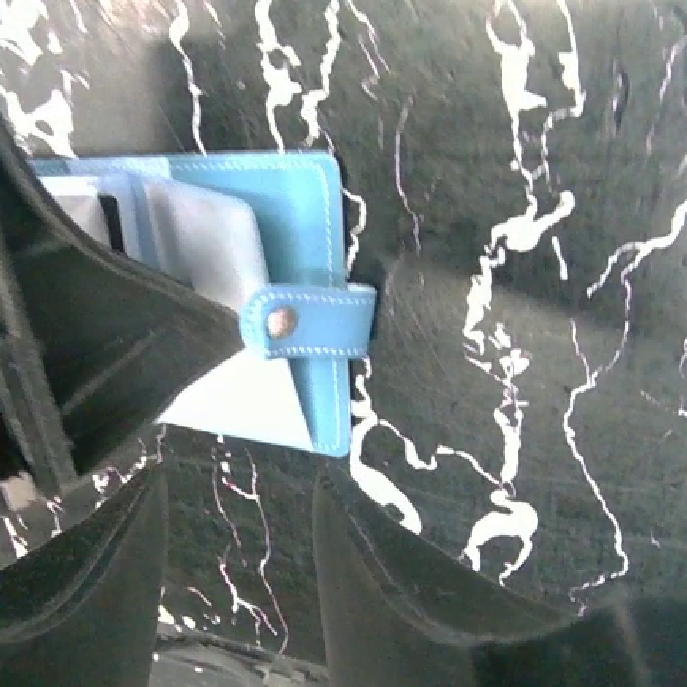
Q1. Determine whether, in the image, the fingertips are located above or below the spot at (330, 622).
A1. Above

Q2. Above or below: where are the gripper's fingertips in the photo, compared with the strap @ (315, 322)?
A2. Below

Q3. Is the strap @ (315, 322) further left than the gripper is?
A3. No

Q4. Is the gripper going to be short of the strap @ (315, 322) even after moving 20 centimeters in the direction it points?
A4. No

